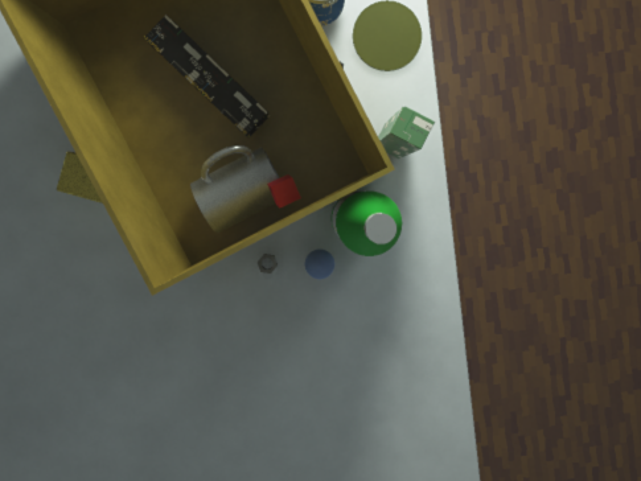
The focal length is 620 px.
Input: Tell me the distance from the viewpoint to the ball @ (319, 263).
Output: about 86.3 cm
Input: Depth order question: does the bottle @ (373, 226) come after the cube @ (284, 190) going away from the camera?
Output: no
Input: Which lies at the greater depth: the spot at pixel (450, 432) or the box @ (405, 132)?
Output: the spot at pixel (450, 432)
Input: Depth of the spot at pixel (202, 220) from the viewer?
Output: about 89.6 cm
